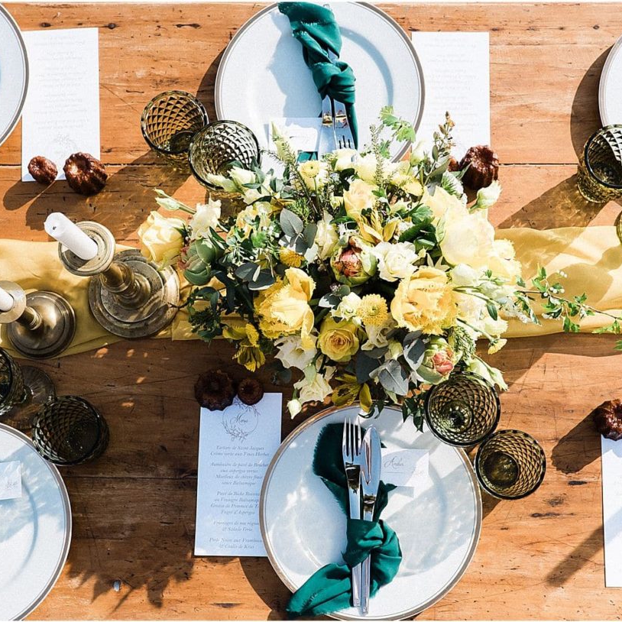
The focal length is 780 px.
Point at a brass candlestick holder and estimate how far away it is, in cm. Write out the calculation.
Location: (124, 286)
Opposite edges: (59, 242), (166, 325)
Span in pixels = sqrt((166 - 59)**2 + (325 - 242)**2) = 135 px
Physical span ~ 16.7 cm
Distance from the camera = focal length * physical span / span in pixels = 780 * 16.7 / 135 = 96.5 cm
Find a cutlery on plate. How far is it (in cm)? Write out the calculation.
Location: (353, 484)
Opposite edges: (348, 419), (357, 605)
Span in pixels = sqrt((357 - 348)**2 + (605 - 419)**2) = 186 px
Physical span ~ 22.3 cm
Distance from the camera = focal length * physical span / span in pixels = 780 * 22.3 / 186 = 93.5 cm
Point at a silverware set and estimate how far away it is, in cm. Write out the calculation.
Location: (361, 494)
Opposite edges: (357, 421), (364, 614)
Span in pixels = sqrt((364 - 357)**2 + (614 - 421)**2) = 193 px
Physical span ~ 23.2 cm
Distance from the camera = focal length * physical span / span in pixels = 780 * 23.2 / 193 = 93.8 cm
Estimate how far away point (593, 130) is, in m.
1.021
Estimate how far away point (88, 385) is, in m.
0.986
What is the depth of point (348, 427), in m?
0.943
